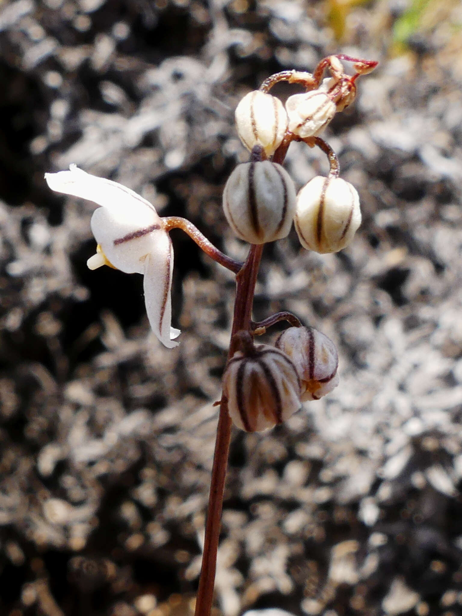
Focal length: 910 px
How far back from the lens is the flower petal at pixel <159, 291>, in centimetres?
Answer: Depth: 8.1 cm.
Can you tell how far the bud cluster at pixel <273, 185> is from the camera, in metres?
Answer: About 0.071 m from the camera.
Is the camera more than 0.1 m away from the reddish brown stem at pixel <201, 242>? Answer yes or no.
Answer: no
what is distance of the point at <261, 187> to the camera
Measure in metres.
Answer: 0.071 m, roughly.
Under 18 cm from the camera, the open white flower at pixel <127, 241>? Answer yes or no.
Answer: yes
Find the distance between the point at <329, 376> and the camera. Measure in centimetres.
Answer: Its depth is about 8.0 cm.
